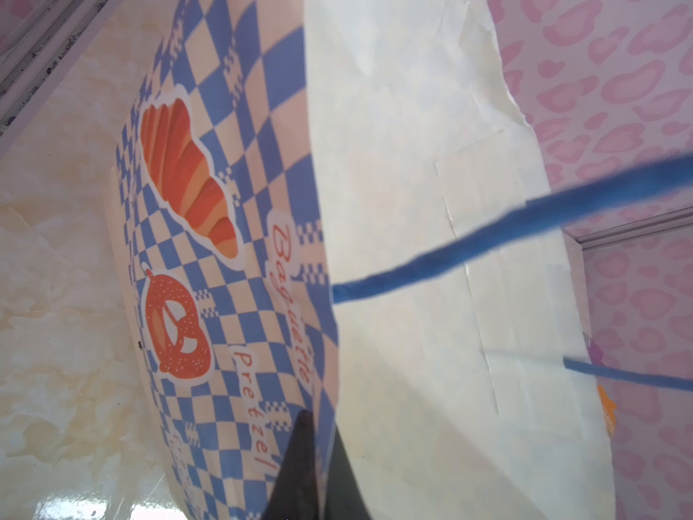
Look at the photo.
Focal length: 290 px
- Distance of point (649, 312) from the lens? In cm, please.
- 77.7 centimeters
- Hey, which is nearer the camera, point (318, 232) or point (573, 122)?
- point (318, 232)
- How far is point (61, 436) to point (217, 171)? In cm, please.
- 30.4 centimeters
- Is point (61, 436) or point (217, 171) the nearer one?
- point (217, 171)
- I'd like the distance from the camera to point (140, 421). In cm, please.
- 26.5 centimeters
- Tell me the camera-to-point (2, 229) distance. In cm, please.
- 23.9 centimeters
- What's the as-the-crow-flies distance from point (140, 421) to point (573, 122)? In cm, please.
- 82.8 centimeters
